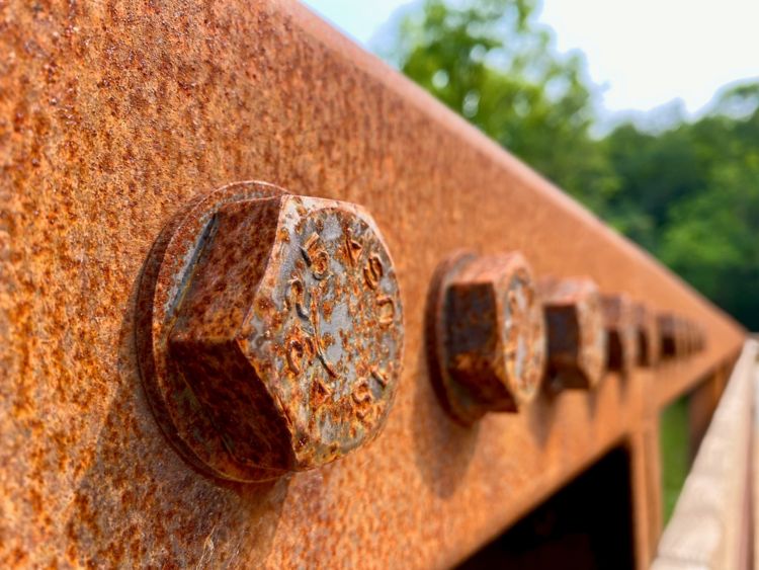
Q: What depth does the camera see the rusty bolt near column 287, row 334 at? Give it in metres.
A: 0.139 metres
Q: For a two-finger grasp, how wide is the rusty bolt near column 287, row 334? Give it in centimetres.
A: 3.8 centimetres
